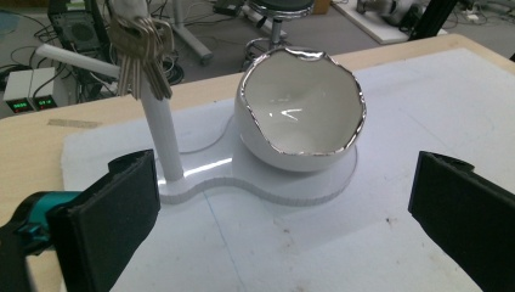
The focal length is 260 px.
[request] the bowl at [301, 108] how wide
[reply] It's about 130 mm across.
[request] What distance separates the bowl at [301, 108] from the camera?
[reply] 329 mm or so.
